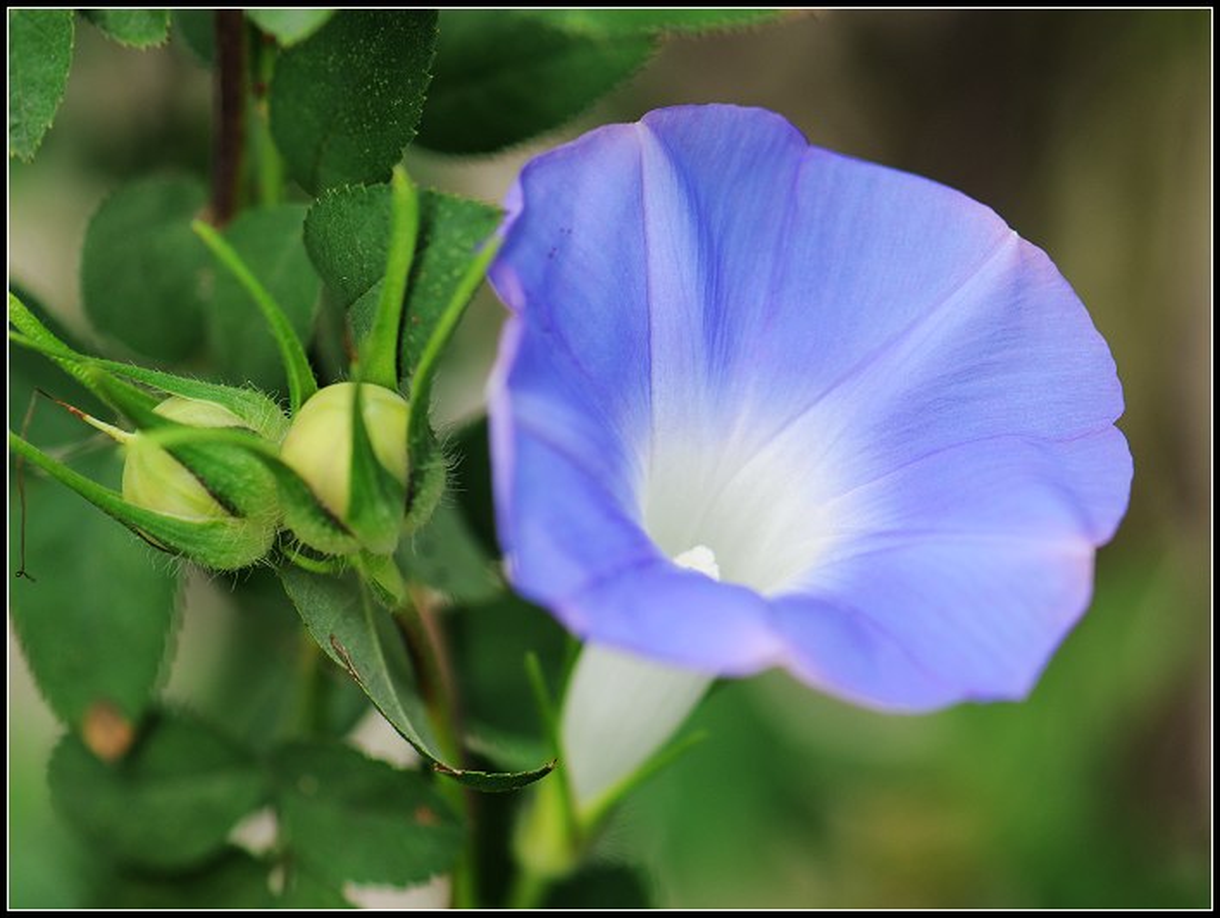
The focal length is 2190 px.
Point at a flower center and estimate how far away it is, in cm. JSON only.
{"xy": [741, 503], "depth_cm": 19.2}
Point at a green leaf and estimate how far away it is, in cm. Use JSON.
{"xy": [88, 605], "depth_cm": 19.8}
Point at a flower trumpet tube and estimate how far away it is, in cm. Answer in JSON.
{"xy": [795, 415], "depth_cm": 18.6}
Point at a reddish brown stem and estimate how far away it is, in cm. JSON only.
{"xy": [228, 114], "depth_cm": 19.5}
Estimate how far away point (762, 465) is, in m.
0.190
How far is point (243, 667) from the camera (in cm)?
26.0
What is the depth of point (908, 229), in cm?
18.0
